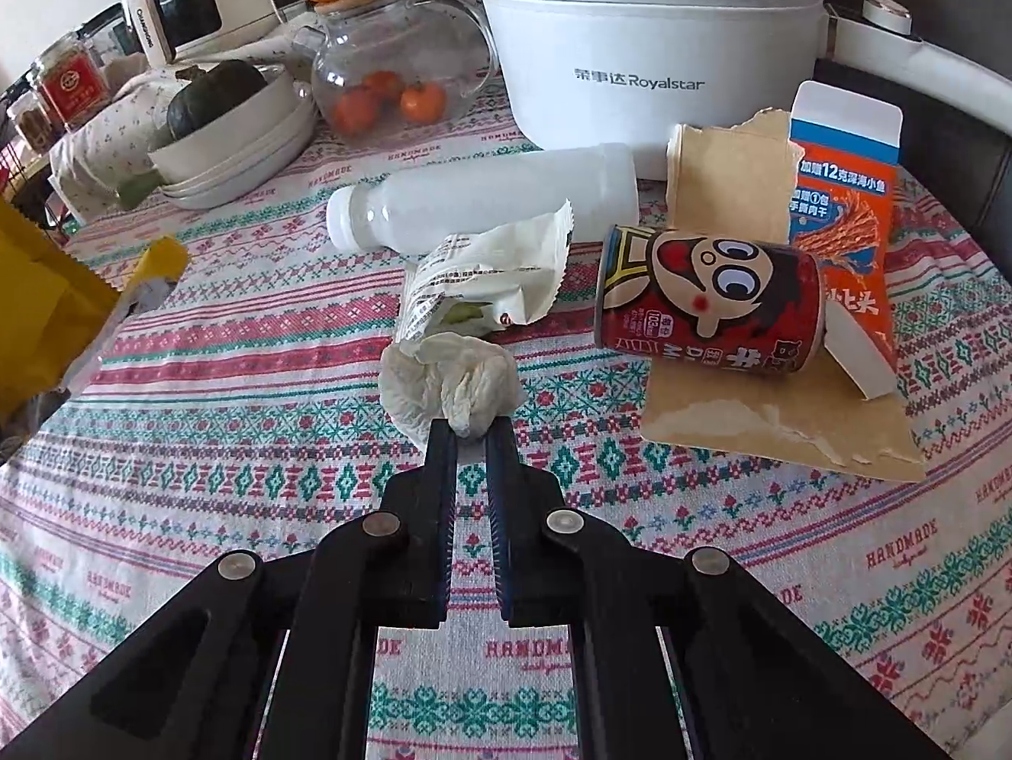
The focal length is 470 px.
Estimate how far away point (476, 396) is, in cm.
11.7
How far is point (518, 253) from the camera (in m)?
0.194
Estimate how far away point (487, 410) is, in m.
0.117
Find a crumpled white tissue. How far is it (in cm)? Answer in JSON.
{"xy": [453, 379], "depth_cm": 12.2}
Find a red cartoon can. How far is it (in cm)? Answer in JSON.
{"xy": [708, 298], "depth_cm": 14.4}
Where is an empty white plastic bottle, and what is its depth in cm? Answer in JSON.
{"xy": [483, 204], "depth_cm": 22.0}
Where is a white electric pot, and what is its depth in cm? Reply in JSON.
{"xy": [644, 50], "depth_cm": 18.2}
